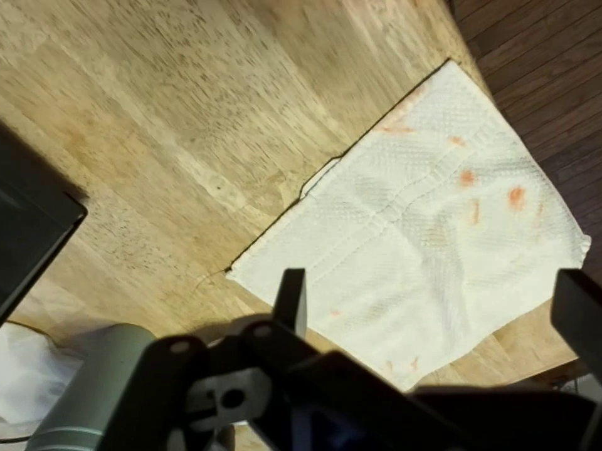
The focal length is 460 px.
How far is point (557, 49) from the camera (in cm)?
124.8
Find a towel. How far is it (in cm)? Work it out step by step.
Location: (429, 232)
Edges: (320, 332), (528, 153)
Size in the image = √((528 - 320)² + (332 - 153)²) = 274 px
True size ≈ 27.5 cm
Distance from the camera = focal length · true size / size in the image = 460 · 27.5 / 274 = 46.2 cm
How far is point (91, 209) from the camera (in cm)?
40.3
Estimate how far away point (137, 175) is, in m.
0.39
